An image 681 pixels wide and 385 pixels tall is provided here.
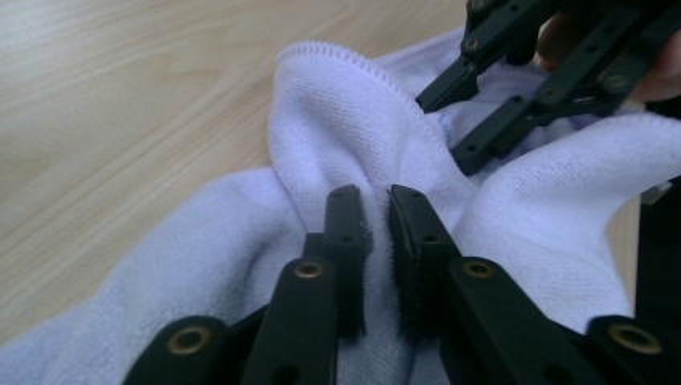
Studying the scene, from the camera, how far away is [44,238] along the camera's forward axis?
0.11m

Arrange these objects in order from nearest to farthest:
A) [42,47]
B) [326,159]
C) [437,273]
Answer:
1. [437,273]
2. [326,159]
3. [42,47]

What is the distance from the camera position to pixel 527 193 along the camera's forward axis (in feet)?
0.40

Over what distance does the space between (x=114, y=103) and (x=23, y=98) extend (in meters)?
0.03

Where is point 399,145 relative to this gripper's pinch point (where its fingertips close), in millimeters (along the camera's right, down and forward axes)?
(11, -24, 7)

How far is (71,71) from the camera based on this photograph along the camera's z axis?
14.7 cm

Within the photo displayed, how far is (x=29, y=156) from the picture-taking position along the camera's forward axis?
125mm

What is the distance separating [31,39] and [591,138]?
0.23 metres

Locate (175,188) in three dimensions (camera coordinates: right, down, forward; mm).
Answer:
(-65, -2, 137)

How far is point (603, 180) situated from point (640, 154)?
0.078 feet

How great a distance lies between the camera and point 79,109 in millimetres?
140

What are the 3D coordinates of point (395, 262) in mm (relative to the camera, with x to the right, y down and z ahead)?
(14, 18, 89)

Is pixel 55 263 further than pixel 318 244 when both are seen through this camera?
Yes

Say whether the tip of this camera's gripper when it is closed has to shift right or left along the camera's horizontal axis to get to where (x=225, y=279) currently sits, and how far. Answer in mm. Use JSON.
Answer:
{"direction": "left", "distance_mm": 39}

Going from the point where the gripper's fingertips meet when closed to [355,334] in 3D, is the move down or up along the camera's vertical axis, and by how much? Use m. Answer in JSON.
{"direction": "down", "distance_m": 0.024}

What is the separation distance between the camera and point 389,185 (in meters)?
0.11

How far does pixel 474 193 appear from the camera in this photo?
0.13 metres

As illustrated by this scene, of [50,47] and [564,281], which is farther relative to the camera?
[50,47]

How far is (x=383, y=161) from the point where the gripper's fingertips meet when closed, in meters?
0.02

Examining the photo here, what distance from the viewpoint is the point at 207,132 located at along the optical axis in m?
0.15

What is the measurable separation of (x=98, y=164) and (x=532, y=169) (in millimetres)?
162

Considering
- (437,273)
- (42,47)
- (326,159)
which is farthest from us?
(42,47)

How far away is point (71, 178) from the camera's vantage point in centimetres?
12.6

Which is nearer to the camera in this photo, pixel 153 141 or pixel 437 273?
pixel 437 273

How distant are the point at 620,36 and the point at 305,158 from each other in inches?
5.18

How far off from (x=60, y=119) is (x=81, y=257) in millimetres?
59

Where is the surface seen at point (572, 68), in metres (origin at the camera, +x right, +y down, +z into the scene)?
(0.094, -0.051, 0.140)
